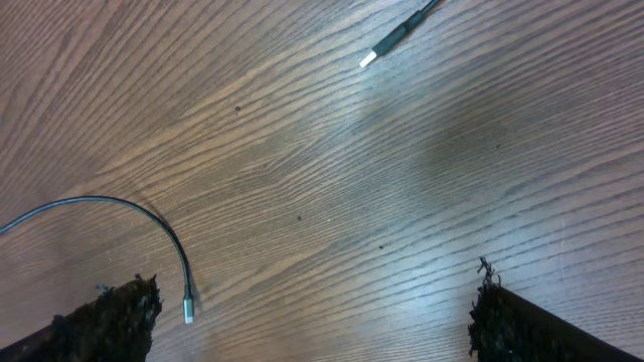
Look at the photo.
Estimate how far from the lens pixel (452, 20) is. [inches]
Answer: 8.3in
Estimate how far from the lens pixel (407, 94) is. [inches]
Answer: 9.2in
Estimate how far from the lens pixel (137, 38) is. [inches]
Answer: 11.2in
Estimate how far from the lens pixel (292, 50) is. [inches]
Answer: 9.7in
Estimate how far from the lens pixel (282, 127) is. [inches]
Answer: 10.7in
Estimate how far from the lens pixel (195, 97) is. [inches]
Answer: 11.2in
